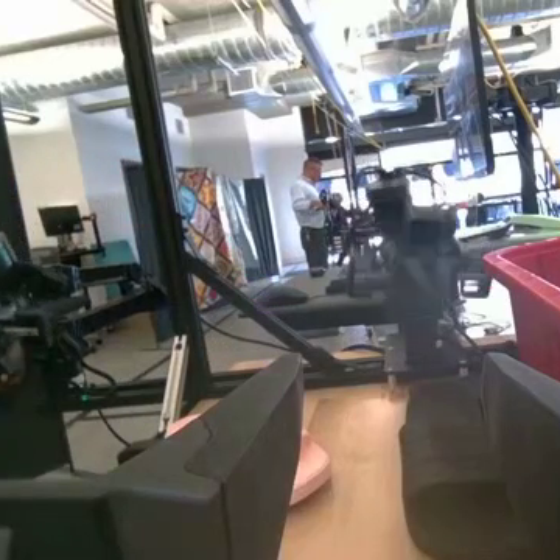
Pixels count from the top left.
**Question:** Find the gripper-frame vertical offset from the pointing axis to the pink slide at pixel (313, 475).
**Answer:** down 30.3 cm

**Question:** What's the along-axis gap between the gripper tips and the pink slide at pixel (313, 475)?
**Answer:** 31.1 cm

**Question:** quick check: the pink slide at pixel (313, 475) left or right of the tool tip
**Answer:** left

